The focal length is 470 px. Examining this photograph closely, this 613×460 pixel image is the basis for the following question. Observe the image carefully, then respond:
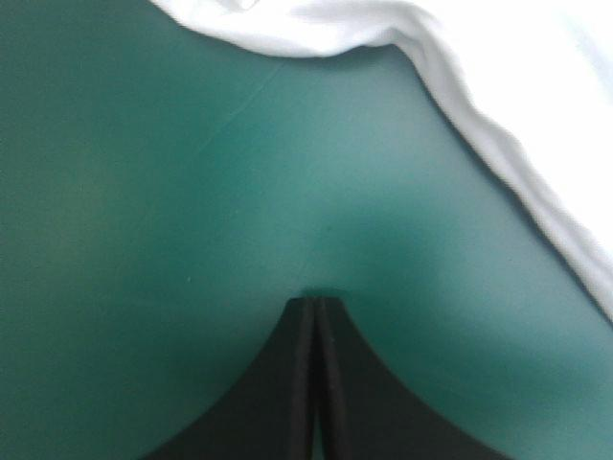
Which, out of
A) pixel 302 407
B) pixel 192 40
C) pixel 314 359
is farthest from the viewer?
pixel 192 40

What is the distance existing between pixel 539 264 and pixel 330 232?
5.1 cm

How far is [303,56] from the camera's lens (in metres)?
0.118

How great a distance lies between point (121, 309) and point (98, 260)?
15 mm

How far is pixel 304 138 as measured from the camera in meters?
0.124

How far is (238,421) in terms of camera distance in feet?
0.226

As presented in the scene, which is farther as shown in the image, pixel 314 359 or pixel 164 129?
pixel 164 129

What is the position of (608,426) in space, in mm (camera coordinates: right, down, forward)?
(71, 51, 111)

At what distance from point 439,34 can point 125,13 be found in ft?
0.280

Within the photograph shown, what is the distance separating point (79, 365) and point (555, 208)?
0.129m

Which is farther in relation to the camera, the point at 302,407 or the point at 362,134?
the point at 362,134

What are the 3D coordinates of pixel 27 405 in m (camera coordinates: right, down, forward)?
(-0.079, 0.056, 0.135)

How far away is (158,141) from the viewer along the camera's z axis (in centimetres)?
13.1

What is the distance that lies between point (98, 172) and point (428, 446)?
0.361ft

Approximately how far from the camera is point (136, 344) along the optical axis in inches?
5.10

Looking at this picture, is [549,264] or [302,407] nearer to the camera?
[302,407]

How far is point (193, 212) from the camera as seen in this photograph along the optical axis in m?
0.128

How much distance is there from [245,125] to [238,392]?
7.2 centimetres

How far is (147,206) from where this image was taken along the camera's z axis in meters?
0.131

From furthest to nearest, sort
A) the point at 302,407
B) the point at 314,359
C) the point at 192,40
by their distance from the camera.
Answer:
the point at 192,40, the point at 314,359, the point at 302,407

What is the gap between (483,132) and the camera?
0.361ft

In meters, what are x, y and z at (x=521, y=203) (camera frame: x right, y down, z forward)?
(0.052, -0.001, 0.115)

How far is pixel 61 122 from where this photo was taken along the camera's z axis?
0.440 feet
